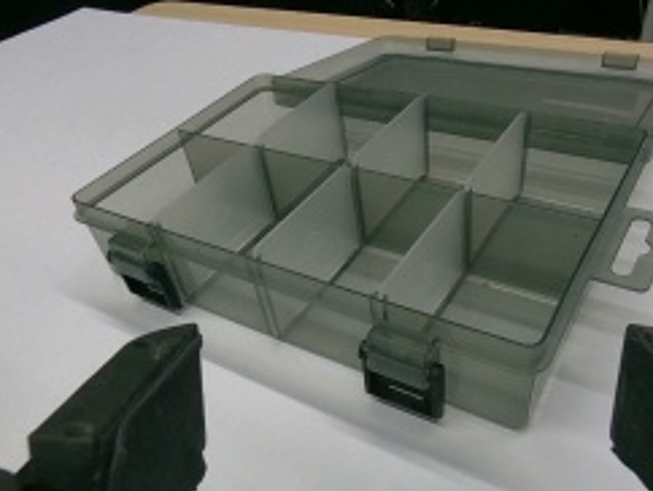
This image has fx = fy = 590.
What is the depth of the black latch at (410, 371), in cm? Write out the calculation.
True span: about 2.6 cm
Edges: (362, 360), (443, 380)
Apparent span = sqrt((443 - 362)^2 + (380 - 360)^2) = 83 px
Depth = focal length * true span / apparent span = 590 * 2.6 / 83 = 18.5 cm
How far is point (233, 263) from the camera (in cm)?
20.1
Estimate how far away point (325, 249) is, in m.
0.236
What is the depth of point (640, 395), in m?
0.088
